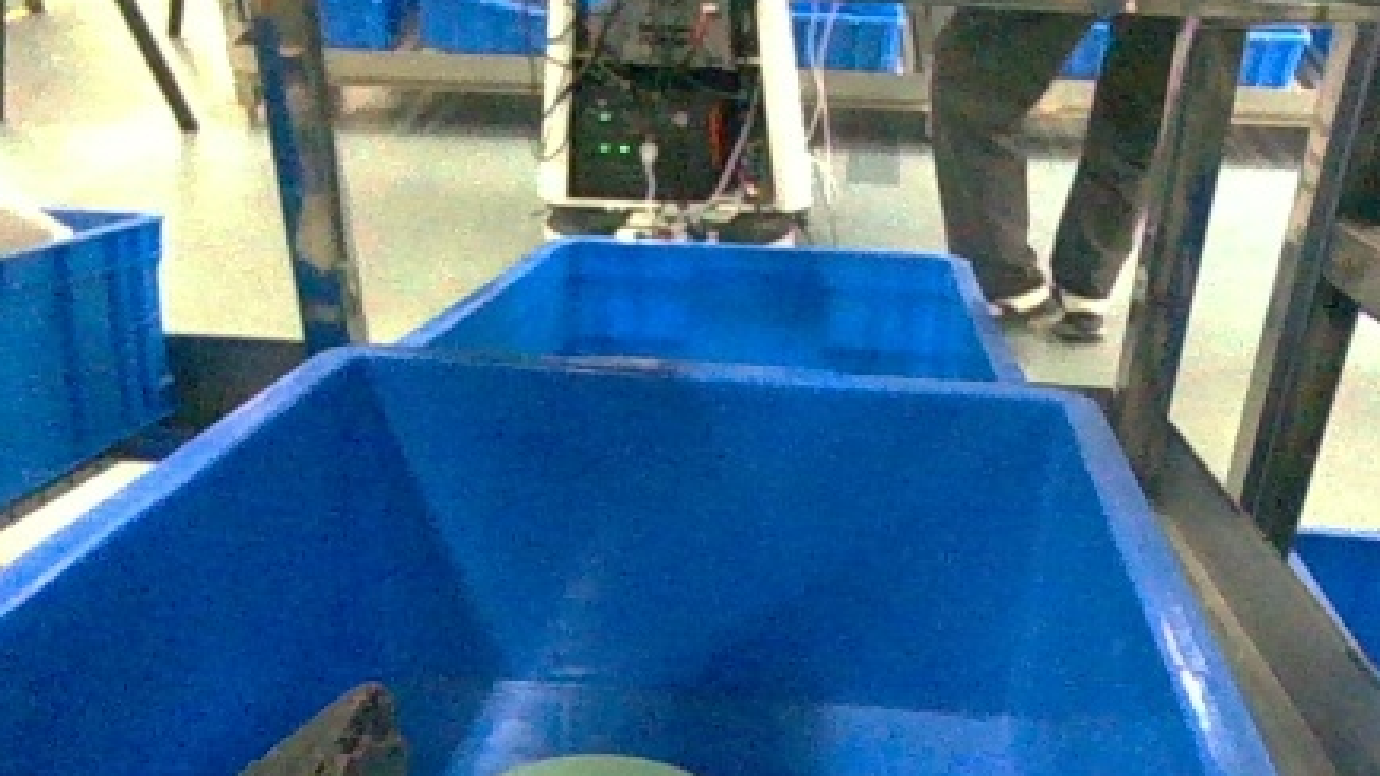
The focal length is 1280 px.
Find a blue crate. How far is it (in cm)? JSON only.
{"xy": [589, 297], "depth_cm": 99.8}
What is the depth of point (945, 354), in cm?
95.3
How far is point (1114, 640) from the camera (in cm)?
42.2
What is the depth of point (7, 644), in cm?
35.0
